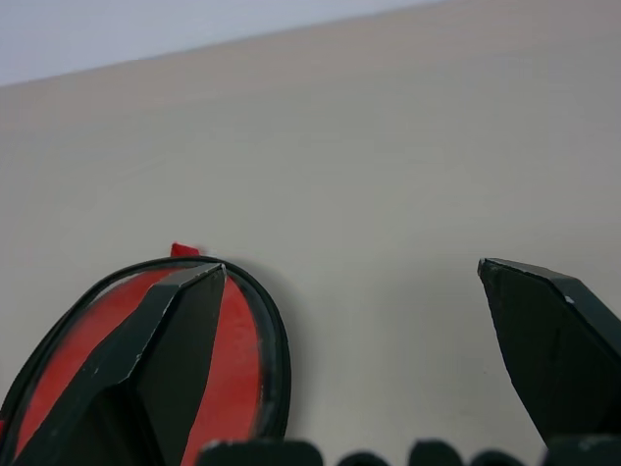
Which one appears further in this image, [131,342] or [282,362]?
[282,362]

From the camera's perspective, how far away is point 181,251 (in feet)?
0.946

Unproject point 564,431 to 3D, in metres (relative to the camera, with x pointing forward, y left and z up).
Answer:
(0.070, -0.046, -0.036)

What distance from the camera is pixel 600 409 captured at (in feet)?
0.205

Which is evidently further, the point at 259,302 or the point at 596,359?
the point at 259,302

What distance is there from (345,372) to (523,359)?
0.471 ft

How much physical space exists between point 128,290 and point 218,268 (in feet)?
0.573

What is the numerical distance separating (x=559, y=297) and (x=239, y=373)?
175 millimetres

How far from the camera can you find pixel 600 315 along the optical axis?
6.8 cm

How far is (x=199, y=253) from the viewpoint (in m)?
0.295

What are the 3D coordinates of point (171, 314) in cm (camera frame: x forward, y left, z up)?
(7.0, 2.5, -1.5)

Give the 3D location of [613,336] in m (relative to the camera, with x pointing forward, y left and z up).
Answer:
(0.064, -0.050, -0.017)

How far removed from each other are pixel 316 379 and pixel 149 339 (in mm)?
169

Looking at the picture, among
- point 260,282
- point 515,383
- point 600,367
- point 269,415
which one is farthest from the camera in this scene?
point 260,282

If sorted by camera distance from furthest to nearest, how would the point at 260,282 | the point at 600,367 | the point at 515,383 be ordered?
the point at 260,282, the point at 515,383, the point at 600,367

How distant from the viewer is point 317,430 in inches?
7.90

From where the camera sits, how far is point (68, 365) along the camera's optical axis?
0.245 meters

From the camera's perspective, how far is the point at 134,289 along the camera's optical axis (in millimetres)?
244

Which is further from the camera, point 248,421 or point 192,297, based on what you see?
point 248,421

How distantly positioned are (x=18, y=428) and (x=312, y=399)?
0.587 ft

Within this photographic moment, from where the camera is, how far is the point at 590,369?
0.212 feet

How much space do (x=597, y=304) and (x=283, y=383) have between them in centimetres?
16.2

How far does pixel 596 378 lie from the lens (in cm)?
6.3
